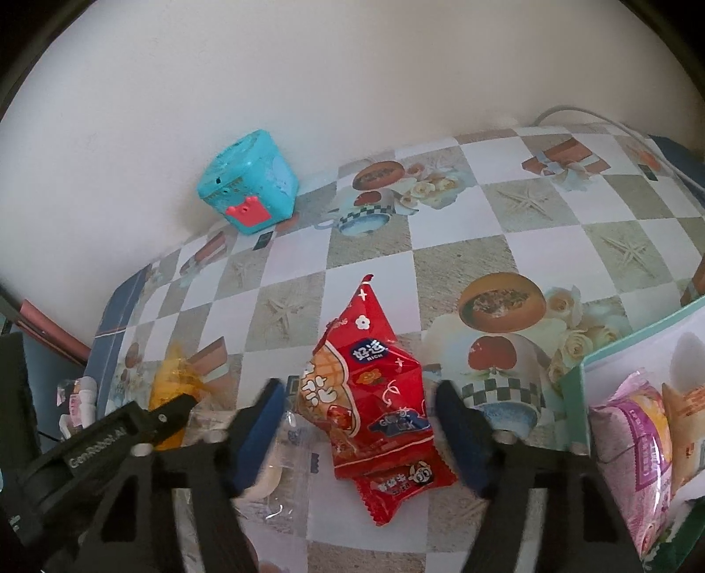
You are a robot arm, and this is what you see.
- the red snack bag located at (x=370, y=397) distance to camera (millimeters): 101
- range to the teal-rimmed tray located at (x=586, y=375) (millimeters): 78
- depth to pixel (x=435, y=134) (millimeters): 241
